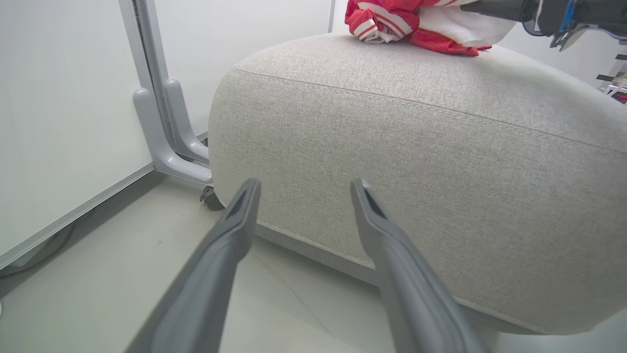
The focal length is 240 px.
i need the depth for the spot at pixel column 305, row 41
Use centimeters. Somewhere near 35.3 centimeters.
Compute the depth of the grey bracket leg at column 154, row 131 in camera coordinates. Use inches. About 20.3 inches.
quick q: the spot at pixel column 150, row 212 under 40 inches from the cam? Yes
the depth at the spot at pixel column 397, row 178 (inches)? The camera is 9.6 inches from the spot at pixel column 397, row 178.
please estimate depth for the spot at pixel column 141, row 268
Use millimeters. About 412 millimeters.
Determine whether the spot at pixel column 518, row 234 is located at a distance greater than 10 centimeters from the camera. Yes
